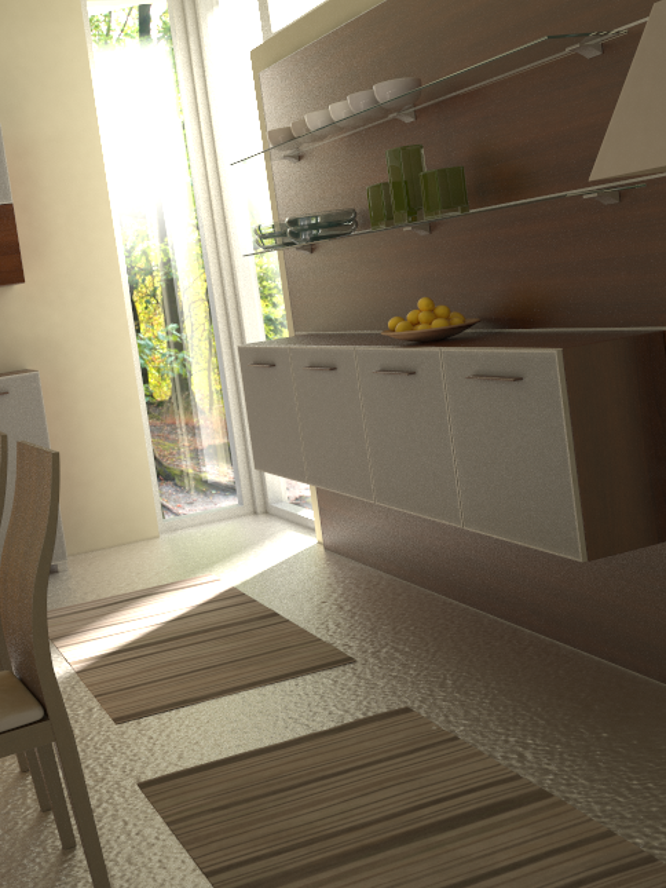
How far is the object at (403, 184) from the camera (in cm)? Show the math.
Edges: (404, 145), (412, 222)
Actual span ≈ 26.0 cm
Span in pixels = √((412 − 404)² + (222 − 145)²) = 77 px
Focal length ≈ 1220 px
Distance from the camera = focal length × actual span / span in pixels = 1220 × 26.0 / 77 = 411.9 cm
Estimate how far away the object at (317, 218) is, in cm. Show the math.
Edges: (285, 221), (357, 221)
Actual span ≈ 28.7 cm
Span in pixels = 357 − 285 = 72 px
Distance from the camera = focal length × actual span / span in pixels = 1220 × 28.7 / 72 = 486.3 cm
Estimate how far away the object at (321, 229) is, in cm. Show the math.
Edges: (287, 231), (357, 221)
Actual span ≈ 28.5 cm
Span in pixels = √((357 − 287)² + (231 − 221)²) = 71 px
Distance from the camera = focal length × actual span / span in pixels = 1220 × 28.5 / 71 = 489.7 cm
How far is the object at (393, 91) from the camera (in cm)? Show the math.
Edges: (374, 95), (419, 78)
Actual span ≈ 16.2 cm
Span in pixels = √((419 − 374)² + (95 − 78)²) = 48 px
Distance from the camera = focal length × actual span / span in pixels = 1220 × 16.2 / 48 = 411.8 cm
